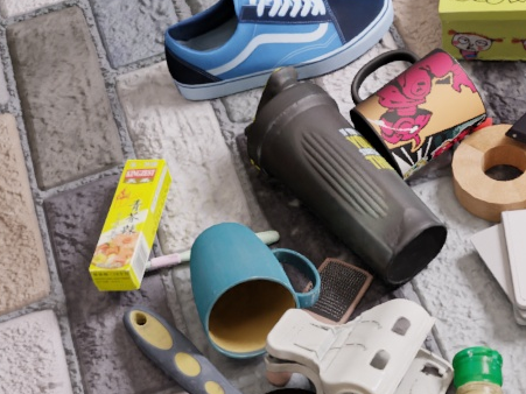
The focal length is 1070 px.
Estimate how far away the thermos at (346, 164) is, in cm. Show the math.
Opposite edges: (261, 95), (429, 263)
Actual size across the line of sight ≈ 21.5 cm
Size in the image = sqrt((429 - 261)^2 + (263 - 95)^2) = 238 px
Distance from the camera = focal length * actual size / size in the image = 1070 * 21.5 / 238 = 96.7 cm
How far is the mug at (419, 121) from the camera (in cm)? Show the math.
Opposite edges: (363, 135), (463, 68)
Actual size across the line of sight ≈ 11.2 cm
Size in the image = sqrt((463 - 363)^2 + (135 - 68)^2) = 120 px
Distance from the camera = focal length * actual size / size in the image = 1070 * 11.2 / 120 = 99.9 cm
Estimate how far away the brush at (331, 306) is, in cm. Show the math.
Opposite edges: (349, 263), (288, 386)
Actual size across the line of sight ≈ 12.0 cm
Size in the image = sqrt((349 - 288)^2 + (386 - 263)^2) = 137 px
Distance from the camera = focal length * actual size / size in the image = 1070 * 12.0 / 137 = 93.7 cm
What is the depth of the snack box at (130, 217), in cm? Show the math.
Opposite edges: (152, 159), (110, 291)
Actual size across the line of sight ≈ 12.9 cm
Size in the image = sqrt((152 - 110)^2 + (291 - 159)^2) = 139 px
Distance from the camera = focal length * actual size / size in the image = 1070 * 12.9 / 139 = 99.3 cm
